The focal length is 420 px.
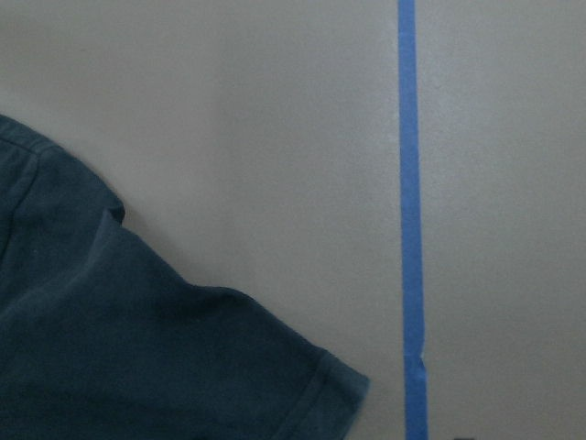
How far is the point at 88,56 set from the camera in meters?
0.290

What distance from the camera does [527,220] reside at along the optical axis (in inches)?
8.32

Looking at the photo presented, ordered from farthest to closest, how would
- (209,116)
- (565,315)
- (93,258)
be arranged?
(209,116) → (93,258) → (565,315)

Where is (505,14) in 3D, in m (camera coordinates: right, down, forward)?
(0.125, -0.120, 0.249)

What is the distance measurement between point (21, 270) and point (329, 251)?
0.570 feet

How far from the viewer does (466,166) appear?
0.225 metres

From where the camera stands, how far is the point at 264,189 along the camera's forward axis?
0.784ft

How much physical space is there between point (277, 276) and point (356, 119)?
0.328 feet

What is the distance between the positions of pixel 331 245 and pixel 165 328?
9.8 centimetres

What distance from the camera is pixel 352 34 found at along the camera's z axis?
261 millimetres

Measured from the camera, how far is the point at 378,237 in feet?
0.723

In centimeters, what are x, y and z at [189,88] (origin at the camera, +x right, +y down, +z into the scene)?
(-6.7, -8.2, 26.8)

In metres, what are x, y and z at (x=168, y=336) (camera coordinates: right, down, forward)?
(-0.065, 0.062, 0.221)

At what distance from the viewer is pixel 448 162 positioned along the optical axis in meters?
0.227

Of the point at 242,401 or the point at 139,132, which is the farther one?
the point at 139,132

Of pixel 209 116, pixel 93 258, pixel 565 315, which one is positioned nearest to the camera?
pixel 565 315

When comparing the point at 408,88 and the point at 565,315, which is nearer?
the point at 565,315

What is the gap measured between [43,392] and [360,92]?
0.782 ft

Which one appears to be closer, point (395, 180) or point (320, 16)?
point (395, 180)

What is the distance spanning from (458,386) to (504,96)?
0.155m

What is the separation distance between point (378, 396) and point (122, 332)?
135 mm

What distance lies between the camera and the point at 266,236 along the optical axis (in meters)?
0.230

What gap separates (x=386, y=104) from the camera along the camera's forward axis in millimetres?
243
